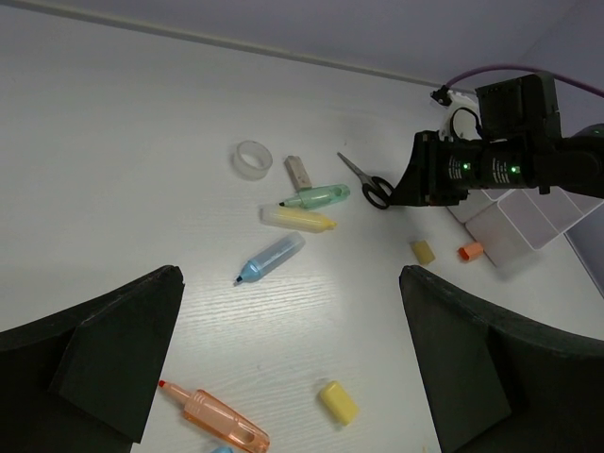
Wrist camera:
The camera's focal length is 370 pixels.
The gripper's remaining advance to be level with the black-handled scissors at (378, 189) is 33 centimeters.
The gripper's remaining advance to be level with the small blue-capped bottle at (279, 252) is 18 centimeters.
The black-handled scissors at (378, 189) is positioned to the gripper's right.
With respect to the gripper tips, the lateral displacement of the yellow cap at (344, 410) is 5 centimeters right.
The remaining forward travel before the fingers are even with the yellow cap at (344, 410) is 1 centimeter.
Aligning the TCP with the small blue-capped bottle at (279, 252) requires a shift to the left.
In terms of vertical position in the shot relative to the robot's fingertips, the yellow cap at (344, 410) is further down.
